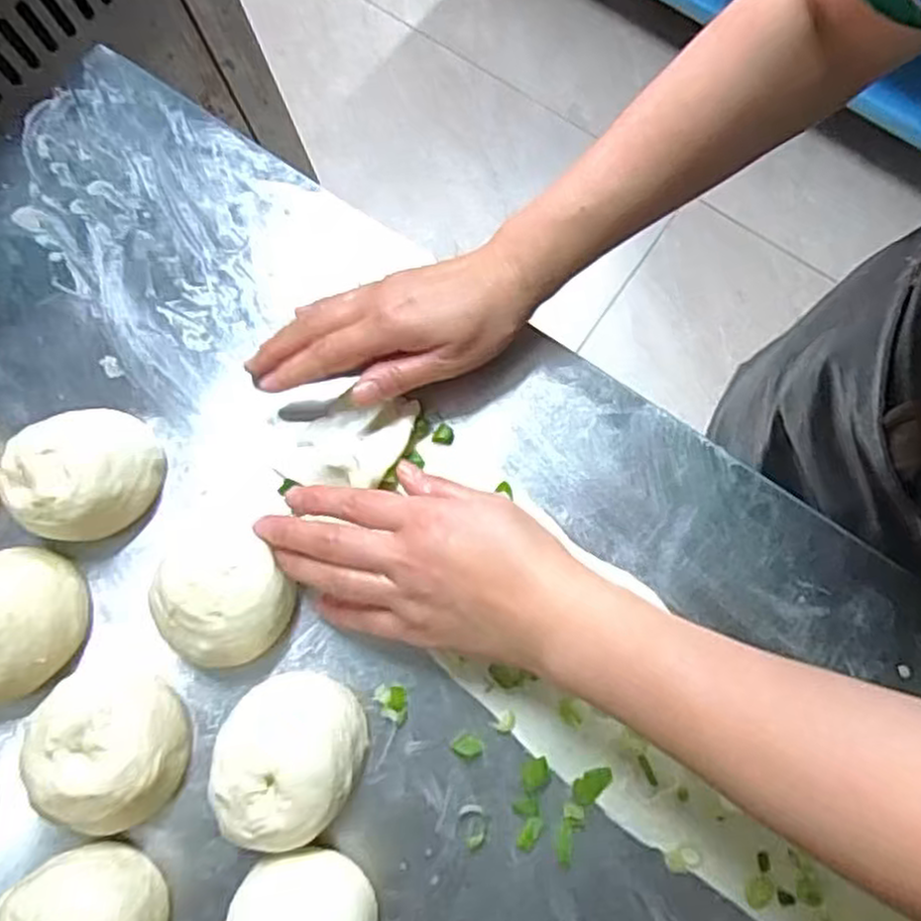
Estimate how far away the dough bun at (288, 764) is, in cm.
37.8
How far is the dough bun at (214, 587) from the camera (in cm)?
38.6
